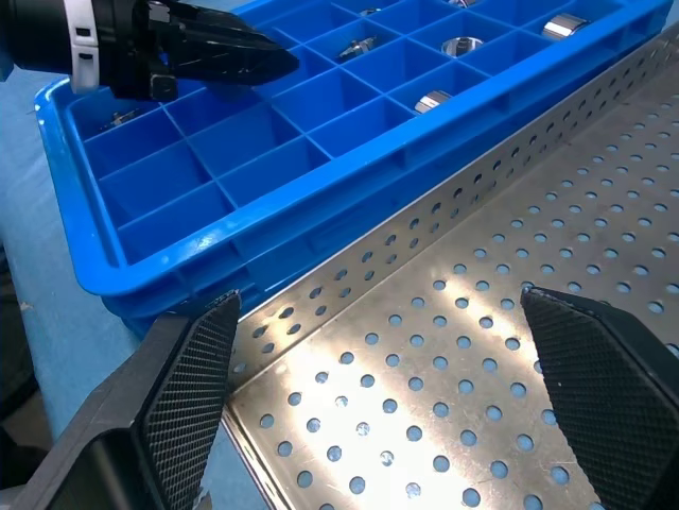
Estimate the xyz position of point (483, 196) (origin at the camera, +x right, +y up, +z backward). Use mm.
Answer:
(84, 33, -235)

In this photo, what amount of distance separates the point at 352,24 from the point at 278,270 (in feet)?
0.722

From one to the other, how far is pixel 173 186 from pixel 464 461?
0.722ft

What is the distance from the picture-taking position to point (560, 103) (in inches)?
9.02

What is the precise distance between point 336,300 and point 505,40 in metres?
0.217

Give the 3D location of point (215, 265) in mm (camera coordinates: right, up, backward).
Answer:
(-51, -4, -180)

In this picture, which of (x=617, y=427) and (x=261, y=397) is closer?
(x=617, y=427)

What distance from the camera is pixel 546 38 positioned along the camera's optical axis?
26.5 cm

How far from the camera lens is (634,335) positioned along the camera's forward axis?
70 millimetres

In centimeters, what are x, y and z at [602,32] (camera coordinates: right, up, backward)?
(15.4, 12.8, -23.9)

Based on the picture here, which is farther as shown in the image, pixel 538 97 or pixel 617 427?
pixel 538 97

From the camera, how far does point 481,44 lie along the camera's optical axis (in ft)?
0.972

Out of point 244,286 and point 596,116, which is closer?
point 244,286

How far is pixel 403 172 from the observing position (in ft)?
0.694

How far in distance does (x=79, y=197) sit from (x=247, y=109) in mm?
112

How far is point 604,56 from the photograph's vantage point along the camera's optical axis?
0.826 feet

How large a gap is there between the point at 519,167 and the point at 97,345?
0.257 meters

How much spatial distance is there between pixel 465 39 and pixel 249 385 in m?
0.276

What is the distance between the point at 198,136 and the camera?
25.7 centimetres

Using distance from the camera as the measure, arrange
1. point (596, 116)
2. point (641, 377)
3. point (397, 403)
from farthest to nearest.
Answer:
1. point (596, 116)
2. point (397, 403)
3. point (641, 377)

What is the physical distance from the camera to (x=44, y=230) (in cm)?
29.2

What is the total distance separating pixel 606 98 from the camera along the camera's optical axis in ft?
0.866

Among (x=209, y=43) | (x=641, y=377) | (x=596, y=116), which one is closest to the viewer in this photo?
(x=641, y=377)
